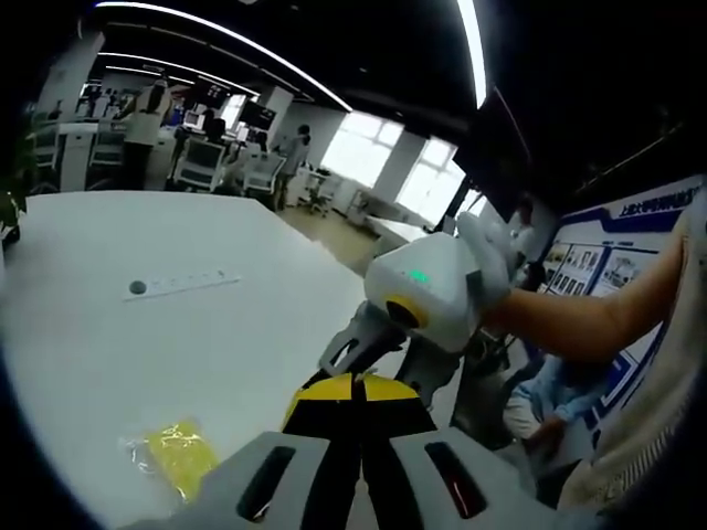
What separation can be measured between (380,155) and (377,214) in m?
1.403

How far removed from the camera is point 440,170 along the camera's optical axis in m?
4.403

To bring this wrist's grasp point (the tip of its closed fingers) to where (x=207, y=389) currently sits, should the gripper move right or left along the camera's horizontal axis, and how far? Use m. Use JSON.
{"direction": "left", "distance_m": 0.213}

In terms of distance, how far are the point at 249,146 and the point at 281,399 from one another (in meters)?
3.325

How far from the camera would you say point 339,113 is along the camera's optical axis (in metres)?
5.083

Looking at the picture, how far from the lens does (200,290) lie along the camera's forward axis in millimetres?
405

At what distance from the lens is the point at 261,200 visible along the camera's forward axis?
3112 millimetres

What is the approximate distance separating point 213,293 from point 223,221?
1.352ft

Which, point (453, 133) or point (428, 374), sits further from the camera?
point (453, 133)

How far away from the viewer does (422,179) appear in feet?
15.039

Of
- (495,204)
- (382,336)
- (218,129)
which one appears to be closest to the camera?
(382,336)

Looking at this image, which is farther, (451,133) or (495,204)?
(451,133)

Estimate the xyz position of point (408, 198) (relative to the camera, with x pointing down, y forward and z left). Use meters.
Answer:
(-1.436, 4.752, -1.073)

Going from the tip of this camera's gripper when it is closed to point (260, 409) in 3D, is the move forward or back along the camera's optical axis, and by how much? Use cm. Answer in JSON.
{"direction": "forward", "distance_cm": 14.5}

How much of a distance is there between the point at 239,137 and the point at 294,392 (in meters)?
3.685

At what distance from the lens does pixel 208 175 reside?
1.975 meters

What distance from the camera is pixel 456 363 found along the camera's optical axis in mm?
138

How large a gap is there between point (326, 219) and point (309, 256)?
395.1cm

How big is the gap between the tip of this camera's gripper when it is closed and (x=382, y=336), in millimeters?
46

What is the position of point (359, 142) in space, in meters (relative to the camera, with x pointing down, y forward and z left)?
(-2.906, 5.002, -0.045)

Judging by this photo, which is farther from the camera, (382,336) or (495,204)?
(495,204)

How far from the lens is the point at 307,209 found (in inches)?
182.09

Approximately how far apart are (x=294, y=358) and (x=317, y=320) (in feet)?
0.467

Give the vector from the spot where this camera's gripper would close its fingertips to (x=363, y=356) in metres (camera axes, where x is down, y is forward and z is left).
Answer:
(0.018, 0.043, -0.007)

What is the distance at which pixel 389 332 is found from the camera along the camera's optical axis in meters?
0.165

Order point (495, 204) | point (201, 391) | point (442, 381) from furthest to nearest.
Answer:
point (495, 204) > point (201, 391) > point (442, 381)

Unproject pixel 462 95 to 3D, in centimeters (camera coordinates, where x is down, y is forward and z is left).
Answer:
(-257.1, 257.1, -158.0)
